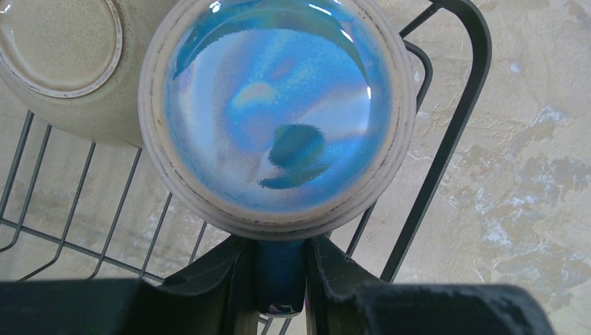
Which is it for the blue mug seen at (x=279, y=112) to reach the cream cup seen at (x=59, y=42): farther from the camera, or closer to it?
Answer: farther
Quick one: in the image, is the cream cup seen at (x=59, y=42) right of the blue mug seen at (x=279, y=112) or left of it?
Answer: left
Determine whether the cream cup seen at (x=59, y=42) is down or up from the blue mug seen at (x=279, y=112) in the image.
Answer: up
